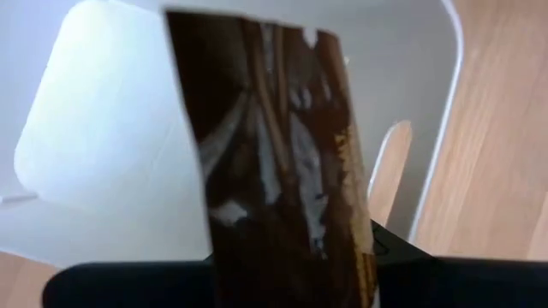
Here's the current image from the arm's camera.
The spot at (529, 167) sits 169 millimetres from the camera.
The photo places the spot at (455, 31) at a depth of 170 millimetres.
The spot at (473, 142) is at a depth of 168 millimetres.
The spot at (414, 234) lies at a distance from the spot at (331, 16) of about 141 millimetres.
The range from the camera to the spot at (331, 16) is 168 millimetres.
